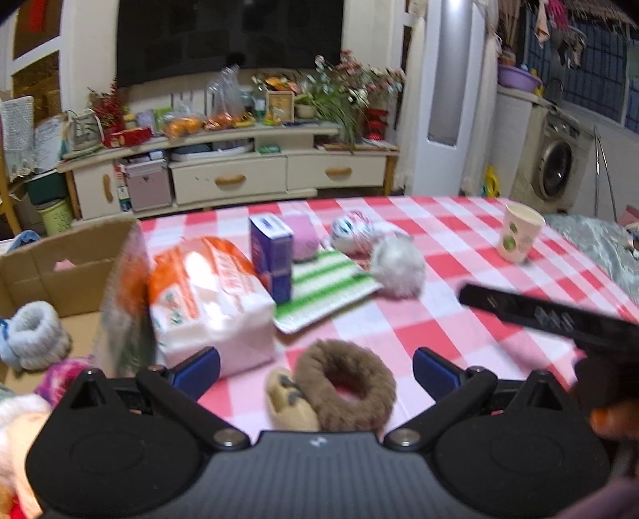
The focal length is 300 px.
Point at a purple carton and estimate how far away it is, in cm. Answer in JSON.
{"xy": [271, 256], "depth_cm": 23.8}
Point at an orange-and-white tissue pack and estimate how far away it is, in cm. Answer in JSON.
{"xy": [207, 299], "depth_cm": 20.2}
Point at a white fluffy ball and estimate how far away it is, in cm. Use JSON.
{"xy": [397, 266], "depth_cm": 29.6}
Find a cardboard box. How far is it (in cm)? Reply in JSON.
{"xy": [68, 256], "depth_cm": 22.2}
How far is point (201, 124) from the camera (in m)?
1.12
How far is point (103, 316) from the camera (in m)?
0.13
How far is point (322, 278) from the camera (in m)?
0.31
